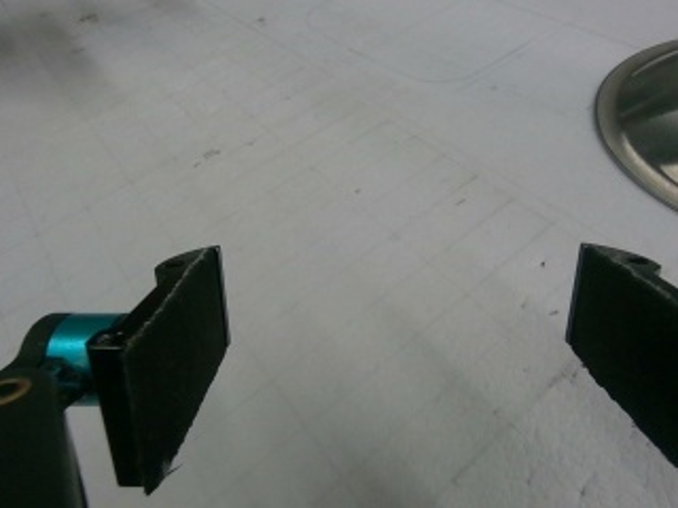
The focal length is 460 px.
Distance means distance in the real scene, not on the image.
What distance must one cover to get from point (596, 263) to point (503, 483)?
0.224ft

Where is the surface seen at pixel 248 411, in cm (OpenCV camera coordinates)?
(-2.9, 5.0, 14.6)

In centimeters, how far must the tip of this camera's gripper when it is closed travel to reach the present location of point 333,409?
5.2

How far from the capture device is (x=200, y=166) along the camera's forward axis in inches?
9.09

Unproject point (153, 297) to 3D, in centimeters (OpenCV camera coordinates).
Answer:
(-3.2, 0.7, 7.9)

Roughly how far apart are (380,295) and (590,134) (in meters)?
0.125

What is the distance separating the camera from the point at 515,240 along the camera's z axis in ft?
0.569

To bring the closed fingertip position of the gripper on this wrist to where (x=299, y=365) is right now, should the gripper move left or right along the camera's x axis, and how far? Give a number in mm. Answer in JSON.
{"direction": "left", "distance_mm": 24}

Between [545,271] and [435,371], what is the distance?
0.056m

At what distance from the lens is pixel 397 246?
0.591 ft

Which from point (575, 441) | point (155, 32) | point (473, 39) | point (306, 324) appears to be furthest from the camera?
point (155, 32)

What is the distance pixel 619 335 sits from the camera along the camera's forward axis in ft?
0.276

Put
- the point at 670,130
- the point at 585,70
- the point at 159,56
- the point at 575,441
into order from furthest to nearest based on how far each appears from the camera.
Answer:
the point at 159,56
the point at 585,70
the point at 670,130
the point at 575,441

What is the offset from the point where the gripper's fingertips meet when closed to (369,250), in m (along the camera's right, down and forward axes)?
(0.001, -0.010, 0.069)

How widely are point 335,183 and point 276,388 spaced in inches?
3.84

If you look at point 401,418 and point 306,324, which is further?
point 306,324

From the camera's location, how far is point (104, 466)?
13.1 centimetres

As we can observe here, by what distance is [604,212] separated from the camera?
175mm

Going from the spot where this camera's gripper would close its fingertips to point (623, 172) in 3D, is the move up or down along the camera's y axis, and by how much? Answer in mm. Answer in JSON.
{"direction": "up", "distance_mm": 42}

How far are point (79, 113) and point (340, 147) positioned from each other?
0.172 metres

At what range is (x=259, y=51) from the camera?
0.296 metres

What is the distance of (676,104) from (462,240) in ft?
0.410

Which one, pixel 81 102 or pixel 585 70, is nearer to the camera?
pixel 585 70

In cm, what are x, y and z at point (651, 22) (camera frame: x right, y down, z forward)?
(17.5, -13.0, 25.3)

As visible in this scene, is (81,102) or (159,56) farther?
(159,56)

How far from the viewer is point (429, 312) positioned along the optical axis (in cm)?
15.9

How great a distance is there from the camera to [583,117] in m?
0.211
